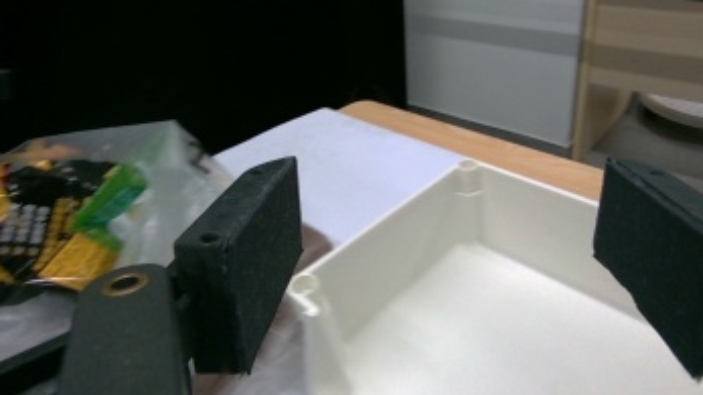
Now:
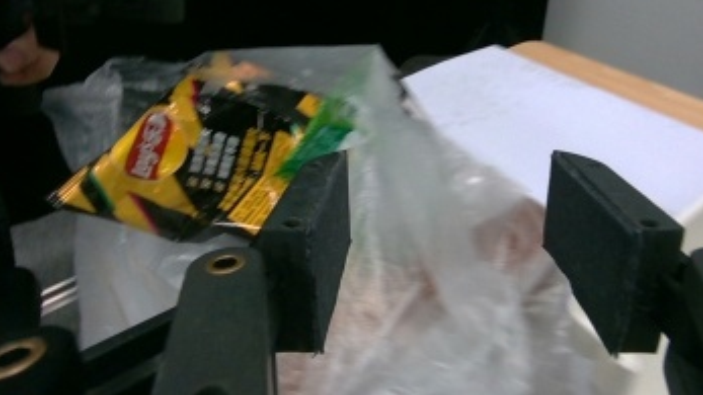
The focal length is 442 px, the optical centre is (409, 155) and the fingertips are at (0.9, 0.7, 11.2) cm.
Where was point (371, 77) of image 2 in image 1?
[164, 145]
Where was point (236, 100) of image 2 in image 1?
[44, 176]
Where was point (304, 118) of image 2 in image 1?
[110, 184]
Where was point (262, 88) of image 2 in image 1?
[71, 163]
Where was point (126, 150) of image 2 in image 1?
out of view
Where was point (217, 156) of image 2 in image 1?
[28, 226]
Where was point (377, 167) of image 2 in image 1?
[158, 216]
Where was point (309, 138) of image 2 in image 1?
[108, 198]
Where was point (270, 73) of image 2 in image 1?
[77, 151]
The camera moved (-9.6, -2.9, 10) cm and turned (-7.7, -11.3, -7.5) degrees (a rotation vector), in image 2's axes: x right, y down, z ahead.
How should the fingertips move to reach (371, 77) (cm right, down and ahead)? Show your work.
Match in image 1: (164, 145)
Lens distortion: small
Corrected for the turn = (164, 145) rotated by (7.7, 11.3, 7.5) degrees = (272, 64)
Shift in x = 272 - 371 = -99 px
Pixels from centre = 272 - 409 = -137 px
Depth = (focal length * move right - pixels from centre * move ahead) / shift = (442 * (-9.6) - (-137) * 10) / (-99) = (-4243.2 - (-1370)) / (-99) = -2873.2 / (-99) = 29.0 cm
Right of the camera = (x - centre x) * depth / focal length = (371 - 409) * 29.0 / 442 = -2.5 cm
Down from the camera = (y - centre y) * depth / focal length = (77 - 155) * 29.0 / 442 = -5.1 cm
From the fingertips = (right, down, depth) - fingertips = (-2.5, -5.1, 29.0) - (0.9, 0.7, 11.2) = (-3.4, -5.8, 17.8) cm
Between the fingers? no
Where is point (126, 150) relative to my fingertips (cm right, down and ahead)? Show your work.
Match in image 1: out of view, so can't triangulate
Depth by eye ~ 26.4 cm
Right of the camera ~ -17.1 cm
Down from the camera ~ -0.3 cm
From the fingertips = (right, down, depth) - fingertips = (-17.1, -0.3, 26.4) - (0.9, 0.7, 11.2) = (-18.0, -1.0, 15.2) cm
Between the fingers? no
